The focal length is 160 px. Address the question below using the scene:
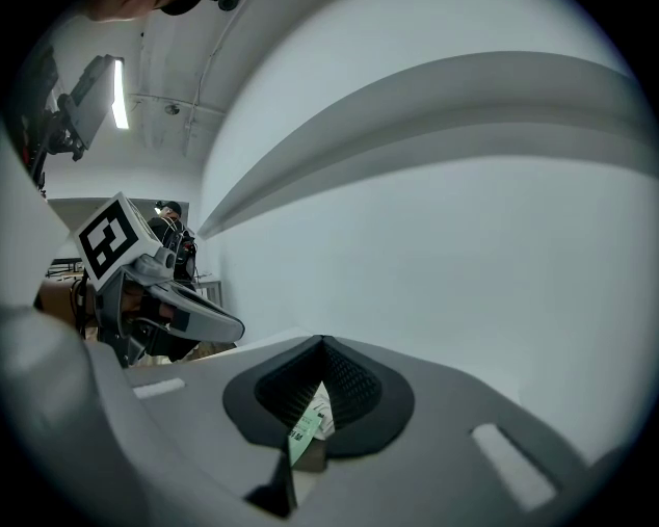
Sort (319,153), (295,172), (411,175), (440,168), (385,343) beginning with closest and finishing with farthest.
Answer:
(440,168) < (411,175) < (385,343) < (319,153) < (295,172)

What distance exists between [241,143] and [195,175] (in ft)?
10.147

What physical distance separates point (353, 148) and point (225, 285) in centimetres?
178.0

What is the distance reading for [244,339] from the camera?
1.223m

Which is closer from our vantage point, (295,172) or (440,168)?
(440,168)

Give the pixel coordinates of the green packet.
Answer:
[301, 435]

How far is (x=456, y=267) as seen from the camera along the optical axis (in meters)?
0.301

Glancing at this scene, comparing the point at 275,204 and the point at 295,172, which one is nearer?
the point at 295,172

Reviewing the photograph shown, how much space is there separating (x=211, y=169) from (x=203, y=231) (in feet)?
4.094

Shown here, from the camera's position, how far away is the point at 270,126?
514 mm

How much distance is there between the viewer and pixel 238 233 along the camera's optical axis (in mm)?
1176

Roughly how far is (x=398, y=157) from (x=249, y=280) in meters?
1.086

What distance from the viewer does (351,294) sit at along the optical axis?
1.618 feet

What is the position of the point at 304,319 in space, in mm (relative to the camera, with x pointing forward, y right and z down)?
(655, -110, 244)

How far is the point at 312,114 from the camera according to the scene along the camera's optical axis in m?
0.345

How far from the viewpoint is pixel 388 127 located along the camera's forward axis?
1.202 feet

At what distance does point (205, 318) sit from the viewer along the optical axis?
4.71 inches

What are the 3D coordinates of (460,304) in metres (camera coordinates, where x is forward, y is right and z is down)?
(0.295, 0.301, 0.095)
